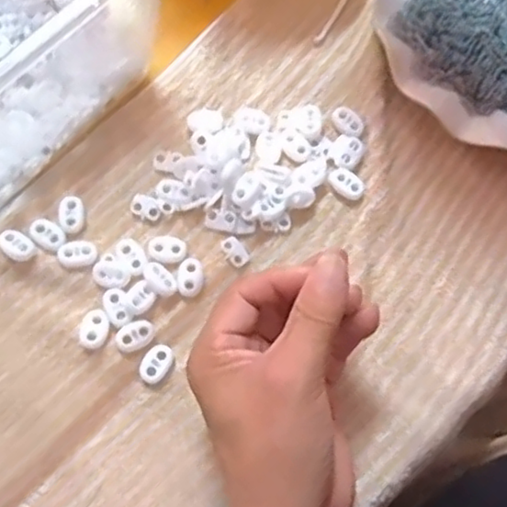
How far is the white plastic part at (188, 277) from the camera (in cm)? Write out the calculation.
Edges: (189, 257), (189, 297)
Real size ~ 2.3 cm
Apparent size = 297 - 257 = 40 px
Focal length ~ 660 px
Distance = focal length * real size / apparent size = 660 * 2.3 / 40 = 37.9 cm
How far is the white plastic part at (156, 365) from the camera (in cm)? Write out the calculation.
Edges: (169, 346), (143, 382)
Real size ~ 2.4 cm
Apparent size = sqrt((169 - 143)**2 + (382 - 346)**2) = 44 px
Distance = focal length * real size / apparent size = 660 * 2.4 / 44 = 36.0 cm
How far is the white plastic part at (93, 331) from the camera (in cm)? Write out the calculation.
Edges: (94, 309), (94, 350)
Real size ~ 2.3 cm
Apparent size = 350 - 309 = 41 px
Distance = focal length * real size / apparent size = 660 * 2.3 / 41 = 37.0 cm
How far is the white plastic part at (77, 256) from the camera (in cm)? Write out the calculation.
Edges: (56, 254), (98, 254)
Real size ~ 2.4 cm
Apparent size = 98 - 56 = 42 px
Distance = focal length * real size / apparent size = 660 * 2.4 / 42 = 37.7 cm
